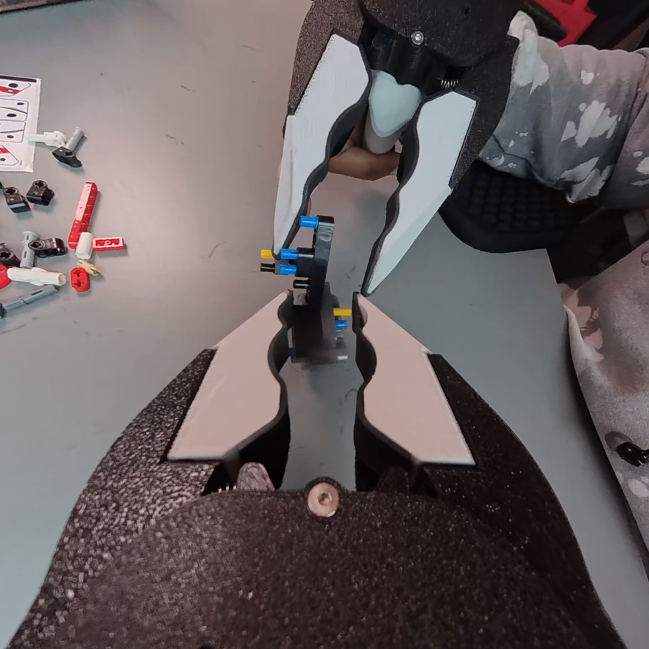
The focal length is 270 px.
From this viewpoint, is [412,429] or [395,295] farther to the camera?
[395,295]

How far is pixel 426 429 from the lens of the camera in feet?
0.227

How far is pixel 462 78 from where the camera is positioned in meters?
0.127

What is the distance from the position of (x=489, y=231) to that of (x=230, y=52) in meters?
0.344

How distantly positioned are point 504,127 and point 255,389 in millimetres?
318

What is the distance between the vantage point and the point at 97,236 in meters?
0.182

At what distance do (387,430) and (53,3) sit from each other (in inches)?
18.64

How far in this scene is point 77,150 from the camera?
0.673 ft

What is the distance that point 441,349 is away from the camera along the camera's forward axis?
0.213 m

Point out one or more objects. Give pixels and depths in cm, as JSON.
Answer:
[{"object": "grey table", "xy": [158, 351], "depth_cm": 16.2}, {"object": "sticker sheet", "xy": [14, 123], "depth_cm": 20.0}, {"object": "small black lego assembly", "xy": [321, 253], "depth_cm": 13.2}]

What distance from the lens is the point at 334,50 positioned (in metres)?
0.125

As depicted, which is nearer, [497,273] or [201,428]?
[201,428]

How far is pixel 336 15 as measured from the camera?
0.124 meters

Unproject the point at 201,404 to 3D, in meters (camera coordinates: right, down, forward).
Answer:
(-0.034, 0.022, 0.075)

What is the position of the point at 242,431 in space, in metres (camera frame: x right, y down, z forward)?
(-0.021, 0.027, 0.068)

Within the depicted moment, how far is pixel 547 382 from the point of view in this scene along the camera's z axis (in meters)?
0.224

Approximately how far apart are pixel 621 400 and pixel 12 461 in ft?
1.192
